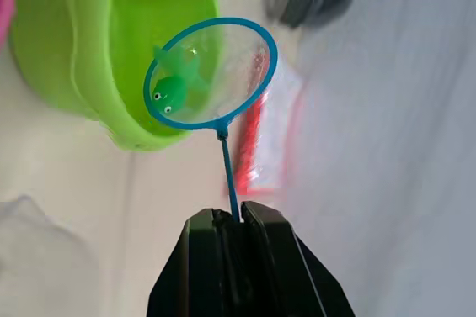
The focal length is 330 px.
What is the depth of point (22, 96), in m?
0.218
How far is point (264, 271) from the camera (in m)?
0.063
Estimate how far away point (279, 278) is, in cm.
6.0
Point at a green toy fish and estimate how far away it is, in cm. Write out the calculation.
Pixel: (169, 94)
Endpoints: (158, 80), (205, 83)
Span in the image = sqrt((205 - 158)^2 + (83 - 80)^2) = 47 px
True span: about 2.6 cm
Distance from the camera = focal length * true span / span in the image = 330 * 2.6 / 47 = 18.3 cm
